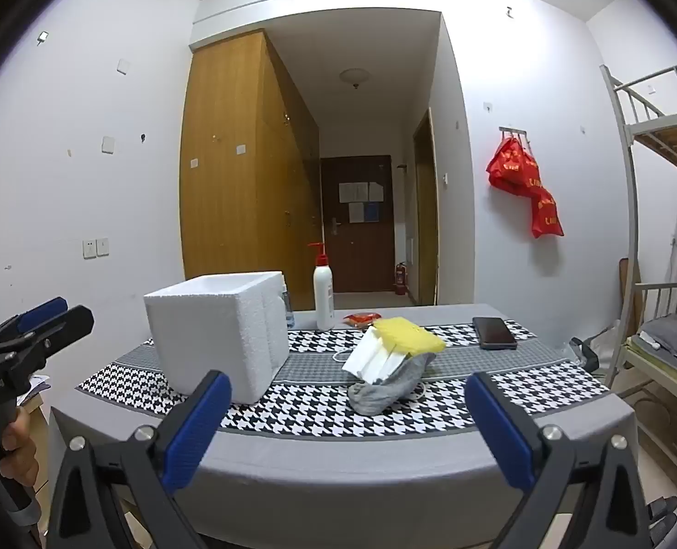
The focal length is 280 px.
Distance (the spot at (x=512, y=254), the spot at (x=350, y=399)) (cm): 151
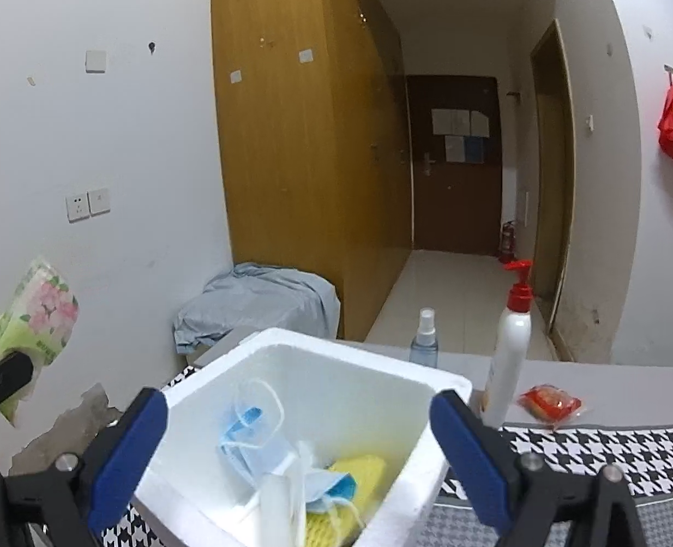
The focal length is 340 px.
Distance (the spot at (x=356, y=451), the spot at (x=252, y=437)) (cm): 8
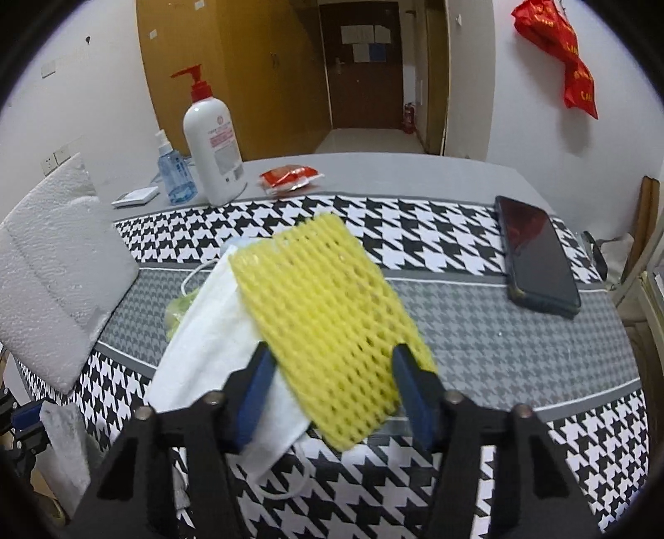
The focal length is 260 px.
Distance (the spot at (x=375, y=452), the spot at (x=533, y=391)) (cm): 11
